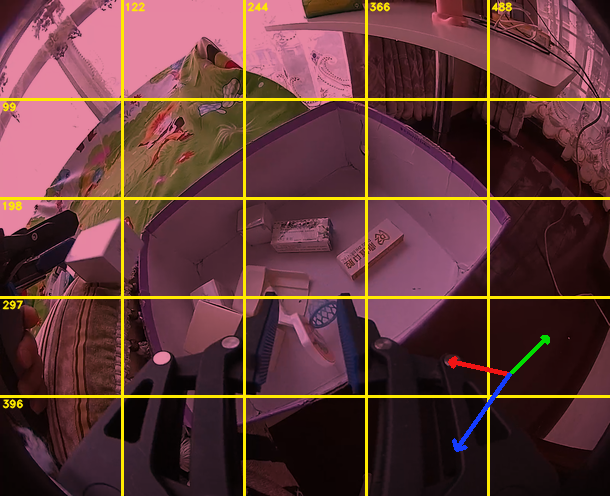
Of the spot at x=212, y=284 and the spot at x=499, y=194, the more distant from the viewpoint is the spot at x=499, y=194.
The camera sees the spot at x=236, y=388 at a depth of 6.2 centimeters.
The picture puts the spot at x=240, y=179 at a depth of 27.5 centimeters.
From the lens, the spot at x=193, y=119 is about 34.7 centimeters away.
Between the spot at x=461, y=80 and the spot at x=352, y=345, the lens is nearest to the spot at x=352, y=345.
